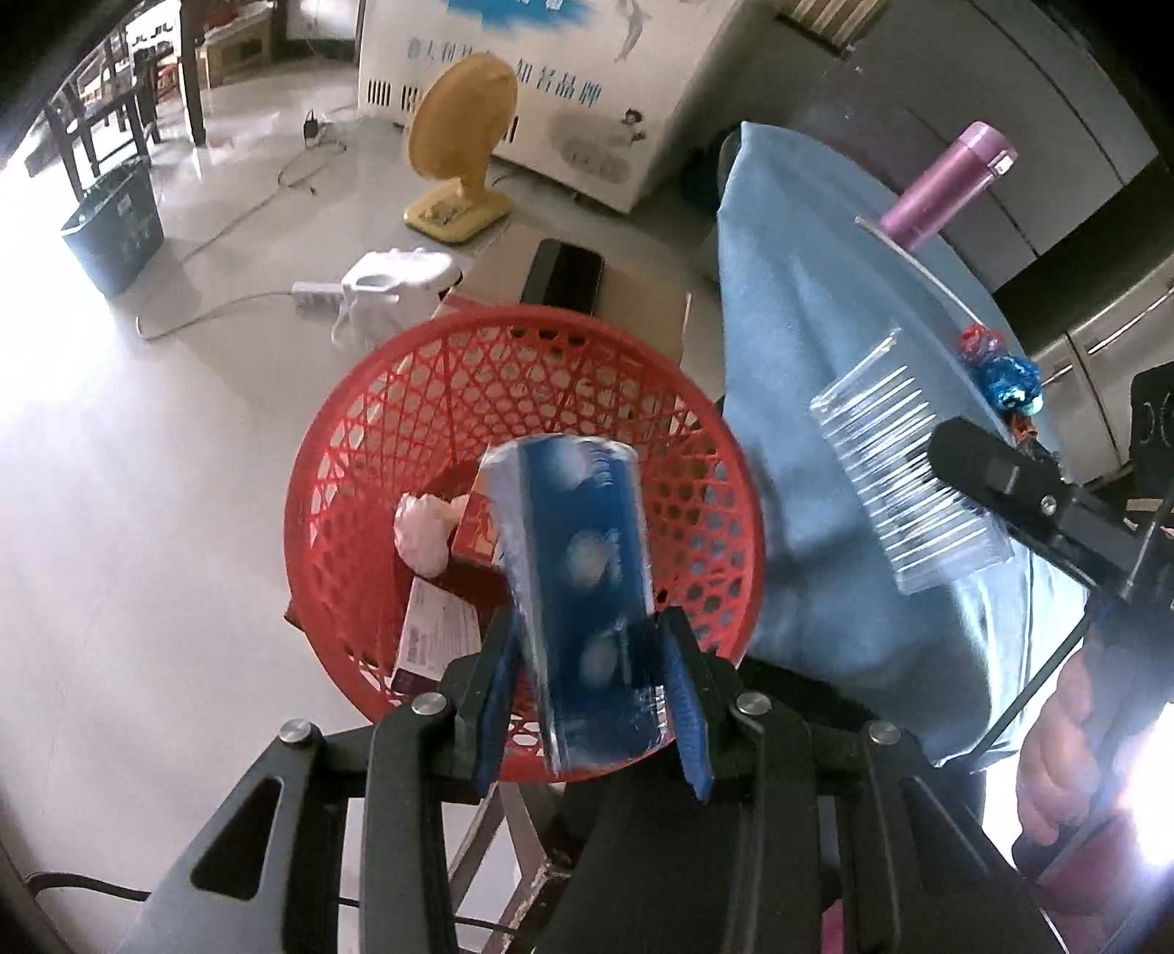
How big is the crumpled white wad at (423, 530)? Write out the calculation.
Real span ≈ 4.9 cm
Endpoints: (411, 570), (434, 495)
Span in the image = sqrt((434 - 411)^2 + (570 - 495)^2) = 78 px
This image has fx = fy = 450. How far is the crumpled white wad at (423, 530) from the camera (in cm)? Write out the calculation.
Distance = focal length * real span / span in the image = 450 * 4.9 / 78 = 28.3 cm
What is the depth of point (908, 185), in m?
0.549
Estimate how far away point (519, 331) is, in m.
0.243
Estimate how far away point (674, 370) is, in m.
0.245
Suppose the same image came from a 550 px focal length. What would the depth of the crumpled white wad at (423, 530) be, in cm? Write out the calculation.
Distance = focal length * real span / span in the image = 550 * 4.9 / 78 = 34.6 cm
